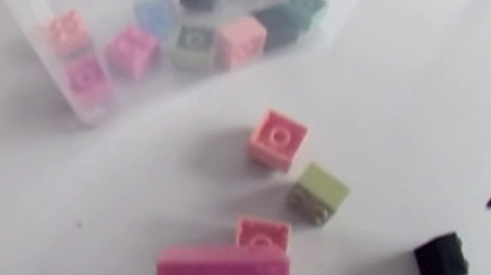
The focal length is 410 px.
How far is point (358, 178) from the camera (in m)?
0.286
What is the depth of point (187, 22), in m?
0.231
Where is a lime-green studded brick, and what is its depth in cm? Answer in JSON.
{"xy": [317, 196], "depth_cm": 24.4}
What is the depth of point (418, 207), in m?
0.279
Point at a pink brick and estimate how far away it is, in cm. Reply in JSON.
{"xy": [277, 135], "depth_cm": 27.7}
